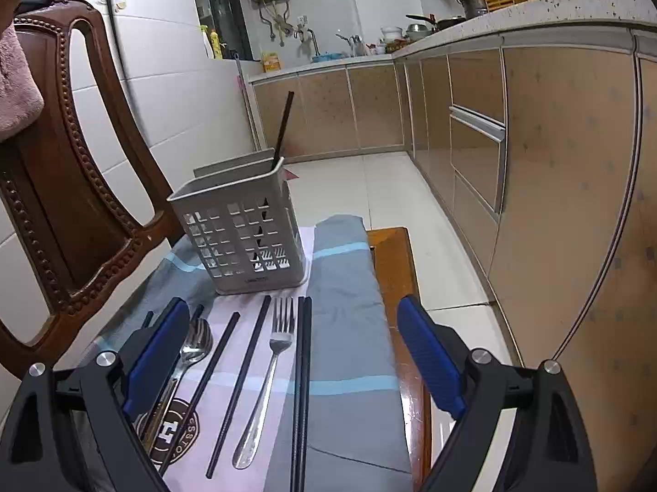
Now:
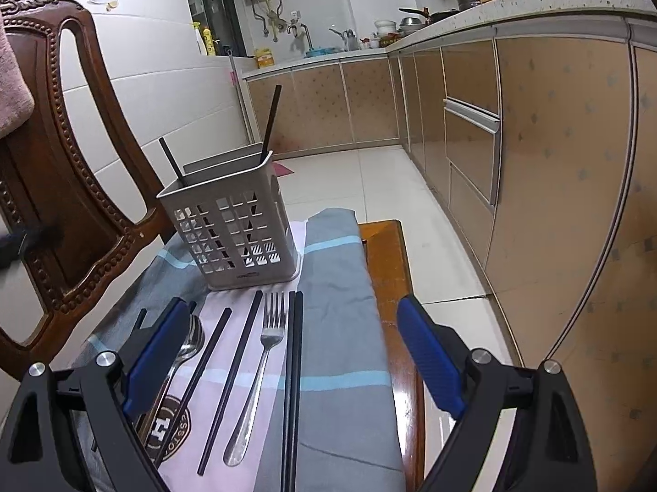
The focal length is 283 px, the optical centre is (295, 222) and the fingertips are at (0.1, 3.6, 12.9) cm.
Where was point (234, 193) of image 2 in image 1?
[245, 198]
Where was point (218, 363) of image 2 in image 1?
[227, 367]
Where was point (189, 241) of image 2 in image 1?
[198, 245]
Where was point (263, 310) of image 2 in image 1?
[272, 314]
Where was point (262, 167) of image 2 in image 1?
[274, 173]
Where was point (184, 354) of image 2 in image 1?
[192, 358]
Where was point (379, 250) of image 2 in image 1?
[387, 256]
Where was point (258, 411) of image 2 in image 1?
[268, 415]
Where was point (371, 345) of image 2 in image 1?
[379, 350]
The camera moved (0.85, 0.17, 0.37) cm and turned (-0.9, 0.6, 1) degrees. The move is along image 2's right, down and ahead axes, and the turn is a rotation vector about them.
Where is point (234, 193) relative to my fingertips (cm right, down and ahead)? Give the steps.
Match in image 1: (245, 198)
Lens distortion: small
Corrected for the turn = (245, 198) rotated by (0.9, -0.6, -1) degrees = (241, 194)
Shift in x = 241 - 234 = 7 px, too small to triangulate
Depth ≈ 30.4 cm
Right of the camera ≈ -6.8 cm
Down from the camera ≈ -3.2 cm
Offset = (right, down, depth) - fingertips = (-6.8, -3.2, 30.4) - (0.1, 3.6, 12.9) = (-6.9, -6.8, 17.5) cm
Between the fingers? no
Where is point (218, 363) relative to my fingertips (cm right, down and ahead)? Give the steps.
Match in image 1: (227, 367)
Lens distortion: too large to triangulate
Depth ≈ 26.3 cm
Right of the camera ≈ -8.1 cm
Down from the camera ≈ 14.8 cm
Offset = (right, down, depth) - fingertips = (-8.1, 14.8, 26.3) - (0.1, 3.6, 12.9) = (-8.2, 11.2, 13.4) cm
Between the fingers? no
